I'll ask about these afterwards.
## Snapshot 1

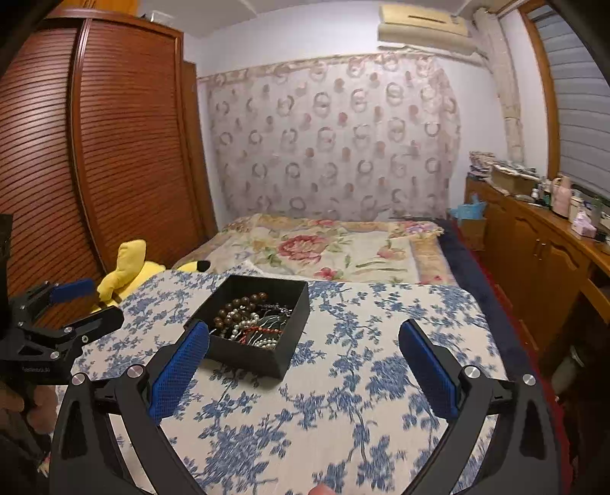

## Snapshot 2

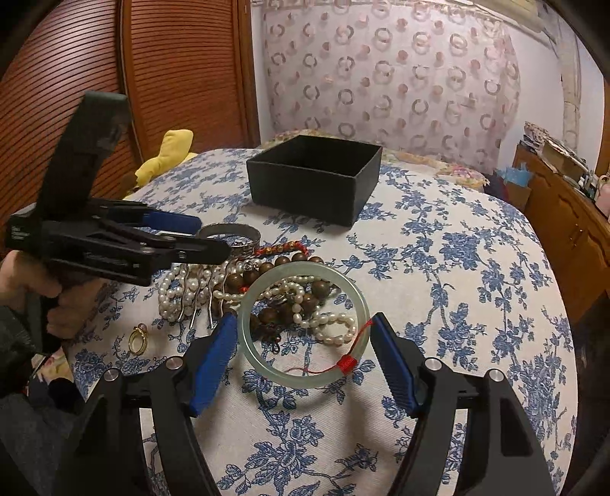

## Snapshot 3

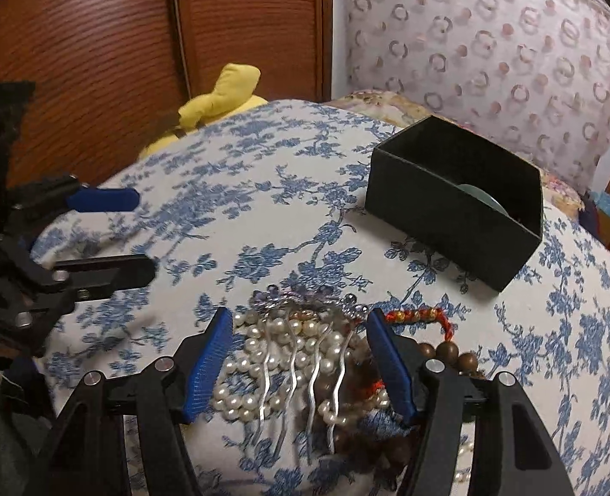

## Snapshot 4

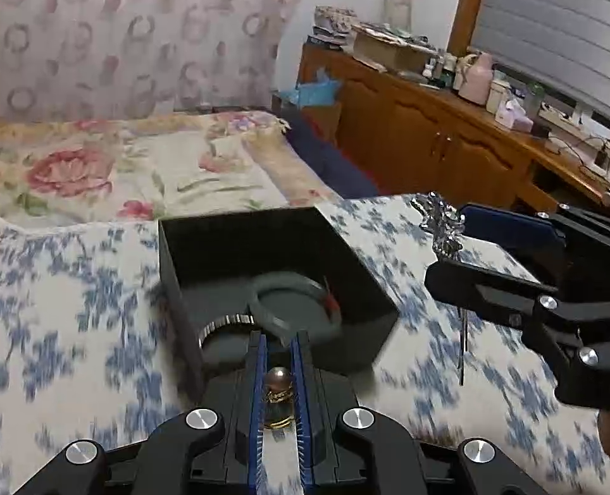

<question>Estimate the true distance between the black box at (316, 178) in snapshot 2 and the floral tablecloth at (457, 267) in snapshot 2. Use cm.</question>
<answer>Roughly 16.2 cm in a straight line.</answer>
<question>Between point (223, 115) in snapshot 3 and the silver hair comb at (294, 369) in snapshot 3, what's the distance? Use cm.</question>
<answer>Straight line: 61.7 cm.</answer>
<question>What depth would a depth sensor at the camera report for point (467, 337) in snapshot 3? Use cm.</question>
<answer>13.1 cm from the camera.</answer>
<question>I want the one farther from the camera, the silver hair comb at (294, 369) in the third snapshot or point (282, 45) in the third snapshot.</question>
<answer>Point (282, 45) in the third snapshot, it's more distant.</answer>
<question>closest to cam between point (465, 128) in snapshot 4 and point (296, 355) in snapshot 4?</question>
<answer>Point (296, 355) in snapshot 4, it seems.</answer>
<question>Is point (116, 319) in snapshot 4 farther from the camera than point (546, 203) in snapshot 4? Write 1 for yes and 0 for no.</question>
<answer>0</answer>
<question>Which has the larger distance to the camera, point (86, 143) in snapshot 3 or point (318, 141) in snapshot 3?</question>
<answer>Point (86, 143) in snapshot 3 is the farther one.</answer>
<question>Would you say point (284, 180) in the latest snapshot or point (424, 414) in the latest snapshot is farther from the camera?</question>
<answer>That's point (284, 180) in the latest snapshot.</answer>
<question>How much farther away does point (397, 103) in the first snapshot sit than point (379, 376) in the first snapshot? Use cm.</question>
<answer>Roughly 132.6 cm farther from the camera.</answer>
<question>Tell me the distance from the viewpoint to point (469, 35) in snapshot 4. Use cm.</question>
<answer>Maybe 170.8 cm.</answer>
